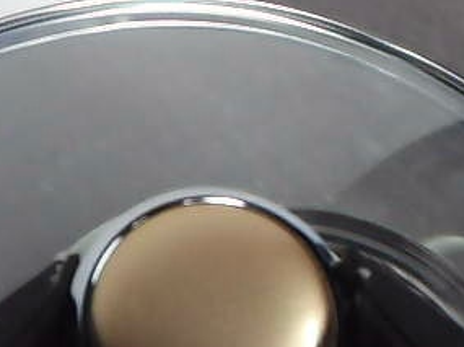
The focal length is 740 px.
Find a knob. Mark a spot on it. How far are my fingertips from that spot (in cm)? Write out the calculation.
Where the fingertips would meet: pixel (209, 275), depth ≈ 13.3 cm
Knob: pixel (210, 331), depth ≈ 11.0 cm
Forward = object depth - fingertip depth = 11.0 - 13.3 = -2.3 cm
Right of the fingertips ≈ 0.0 cm
Down from the fingertips ≈ 0.4 cm
Straight-line distance = √(forward² + right² + down²) = √((-2.3)² + 0.0² + 0.4²) = 2.3 cm
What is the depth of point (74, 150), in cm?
18.9
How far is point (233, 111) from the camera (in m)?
0.20
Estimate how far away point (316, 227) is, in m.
0.18
